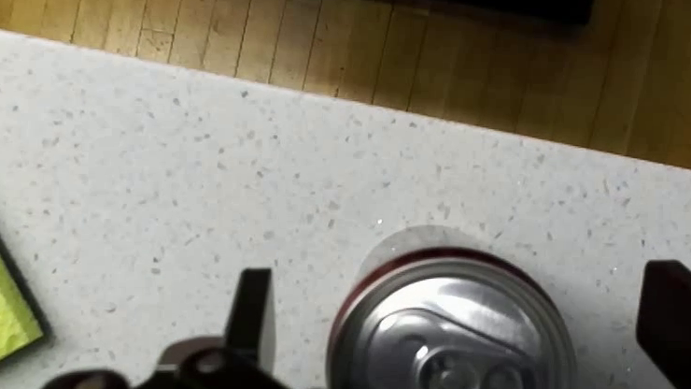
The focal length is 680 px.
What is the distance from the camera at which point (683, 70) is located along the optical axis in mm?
1074

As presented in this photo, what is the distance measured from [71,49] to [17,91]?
0.027 meters

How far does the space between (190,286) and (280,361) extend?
0.149 ft

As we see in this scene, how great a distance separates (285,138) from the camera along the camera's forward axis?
0.862 feet

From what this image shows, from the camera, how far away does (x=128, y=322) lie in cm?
26.4

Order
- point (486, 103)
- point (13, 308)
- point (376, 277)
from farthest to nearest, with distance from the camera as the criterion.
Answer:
point (486, 103) → point (13, 308) → point (376, 277)

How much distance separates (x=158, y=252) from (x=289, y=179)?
0.059 m

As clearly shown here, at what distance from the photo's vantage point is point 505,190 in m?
0.259

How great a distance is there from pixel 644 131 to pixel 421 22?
0.384 meters

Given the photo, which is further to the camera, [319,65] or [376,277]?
[319,65]

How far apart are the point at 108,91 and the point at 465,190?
14.3 cm

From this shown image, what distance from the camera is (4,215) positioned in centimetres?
26.9

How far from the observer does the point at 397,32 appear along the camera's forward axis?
1109mm

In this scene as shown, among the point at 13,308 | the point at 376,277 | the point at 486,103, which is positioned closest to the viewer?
the point at 376,277

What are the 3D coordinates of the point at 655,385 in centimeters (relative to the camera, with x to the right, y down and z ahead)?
(11.4, 7.1, 25.3)

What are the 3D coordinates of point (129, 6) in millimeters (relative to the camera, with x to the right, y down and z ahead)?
(-361, -314, 1147)

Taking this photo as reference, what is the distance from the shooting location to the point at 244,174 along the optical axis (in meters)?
0.263

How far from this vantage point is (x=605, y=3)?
42.72 inches

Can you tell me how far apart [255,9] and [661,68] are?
0.644 metres

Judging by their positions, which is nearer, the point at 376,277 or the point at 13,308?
the point at 376,277

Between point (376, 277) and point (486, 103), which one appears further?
point (486, 103)

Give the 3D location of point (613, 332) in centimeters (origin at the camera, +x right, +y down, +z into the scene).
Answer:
(9.9, 5.1, 25.4)

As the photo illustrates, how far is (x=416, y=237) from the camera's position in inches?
9.54
